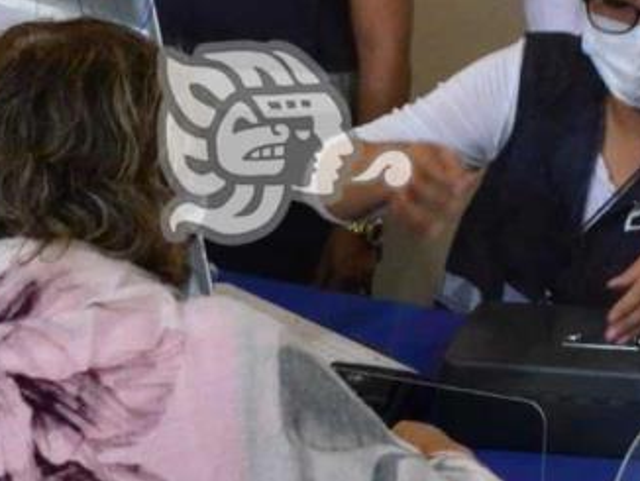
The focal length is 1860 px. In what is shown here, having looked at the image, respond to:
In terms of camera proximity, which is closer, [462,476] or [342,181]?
[462,476]

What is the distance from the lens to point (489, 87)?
1748mm

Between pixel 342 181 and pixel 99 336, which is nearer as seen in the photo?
pixel 99 336

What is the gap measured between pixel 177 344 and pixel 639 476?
0.48 meters

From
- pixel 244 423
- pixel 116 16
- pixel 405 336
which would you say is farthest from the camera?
pixel 405 336

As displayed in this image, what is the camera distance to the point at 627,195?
1663mm

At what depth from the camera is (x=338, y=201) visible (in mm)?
1773

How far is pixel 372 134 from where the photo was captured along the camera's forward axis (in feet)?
5.82

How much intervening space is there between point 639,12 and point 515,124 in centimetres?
18

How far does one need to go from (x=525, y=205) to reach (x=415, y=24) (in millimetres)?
272

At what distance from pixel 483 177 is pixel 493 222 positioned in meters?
0.04

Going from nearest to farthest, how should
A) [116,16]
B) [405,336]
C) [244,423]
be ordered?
[244,423], [116,16], [405,336]

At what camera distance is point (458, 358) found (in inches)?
66.2

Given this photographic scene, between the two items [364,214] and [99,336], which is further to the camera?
[364,214]

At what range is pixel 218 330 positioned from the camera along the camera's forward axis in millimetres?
1272

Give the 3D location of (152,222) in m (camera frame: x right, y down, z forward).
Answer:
(-0.12, -0.01, 1.38)

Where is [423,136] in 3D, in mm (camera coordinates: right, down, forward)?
(98, -99, 1769)

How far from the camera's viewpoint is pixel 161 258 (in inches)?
54.9

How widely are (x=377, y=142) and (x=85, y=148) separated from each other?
17.8 inches

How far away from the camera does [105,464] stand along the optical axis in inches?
48.8

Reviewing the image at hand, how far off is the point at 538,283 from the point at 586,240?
0.07 metres

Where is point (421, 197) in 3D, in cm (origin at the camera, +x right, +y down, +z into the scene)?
(10, -4, 177)

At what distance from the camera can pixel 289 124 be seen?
168 cm
